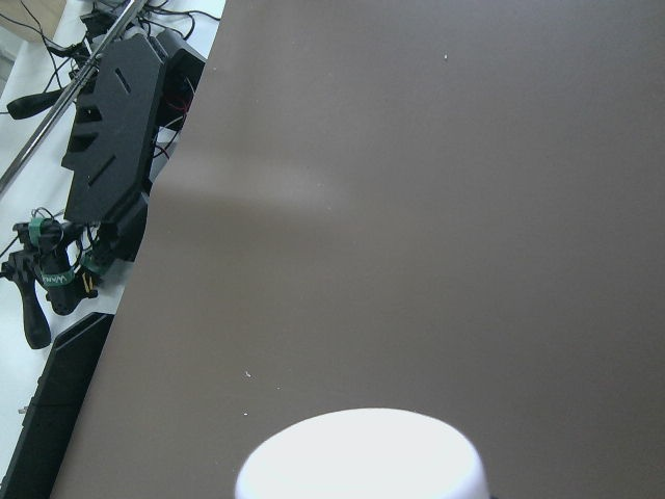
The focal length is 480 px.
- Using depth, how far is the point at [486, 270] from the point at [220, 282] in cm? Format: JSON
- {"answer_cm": 26.3}
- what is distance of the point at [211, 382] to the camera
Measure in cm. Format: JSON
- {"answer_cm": 47.3}
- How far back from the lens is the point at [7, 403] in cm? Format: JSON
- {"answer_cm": 75.2}
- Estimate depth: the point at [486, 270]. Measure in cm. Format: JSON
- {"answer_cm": 37.8}
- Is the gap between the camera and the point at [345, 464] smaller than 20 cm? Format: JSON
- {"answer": true}
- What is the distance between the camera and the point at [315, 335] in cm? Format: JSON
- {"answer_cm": 43.3}
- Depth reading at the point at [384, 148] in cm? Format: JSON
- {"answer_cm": 44.3}
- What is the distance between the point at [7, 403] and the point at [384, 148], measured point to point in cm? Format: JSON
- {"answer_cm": 71.8}
